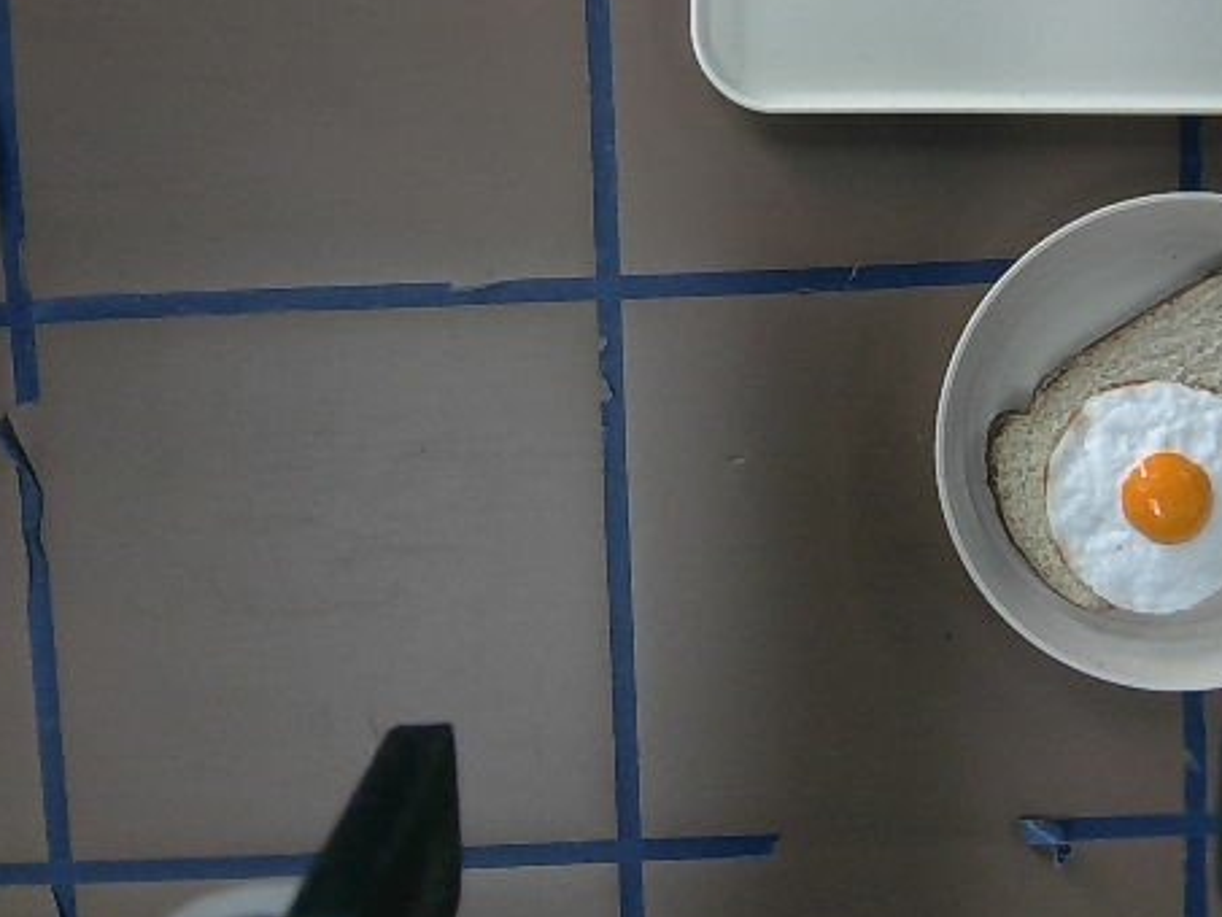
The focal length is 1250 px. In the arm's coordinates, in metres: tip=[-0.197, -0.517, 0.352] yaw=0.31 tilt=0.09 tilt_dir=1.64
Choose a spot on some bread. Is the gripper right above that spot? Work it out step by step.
Bread: pixel (1217, 335)
Where the gripper would land: (749, 429)
Offset right in the picture ≈ 0.186 m
Offset up in the picture ≈ 0.036 m
Picture right, in the arm's axes = (cos(yaw), sin(yaw)) = (cos(0.31), sin(0.31)) = (0.952, 0.305)
Picture up, in the arm's axes = (-sin(yaw), cos(yaw)) = (-0.305, 0.952)
Move = offset right · picture right + offset up · picture up = 0.186 · (0.952, 0.305) + 0.036 · (-0.305, 0.952) = (0.166, 0.091) m
New position = tip + move = (-0.197, -0.517) + (0.166, 0.091) = (-0.031, -0.426) m
Length of the move = √(0.166² + 0.091²) = 0.189 m
Lined up (within 0.02 m)? 0.189 ≥ 0.02, so no
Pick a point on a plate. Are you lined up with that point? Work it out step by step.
Plate: pixel (1139, 249)
Where the gripper would land: (749, 429)
Offset right in the picture ≈ 0.156 m
Offset up in the picture ≈ 0.071 m
Picture right, in the arm's axes = (cos(yaw), sin(yaw)) = (cos(0.31), sin(0.31)) = (0.952, 0.305)
Picture up, in the arm's axes = (-sin(yaw), cos(yaw)) = (-0.305, 0.952)
Move = offset right · picture right + offset up · picture up = 0.156 · (0.952, 0.305) + 0.071 · (-0.305, 0.952) = (0.127, 0.115) m
New position = tip + move = (-0.197, -0.517) + (0.127, 0.115) = (-0.070, -0.402) m
Length of the move = √(0.127² + 0.115²) = 0.171 m
Lined up (within 0.02 m)? 0.171 ≥ 0.02, so no
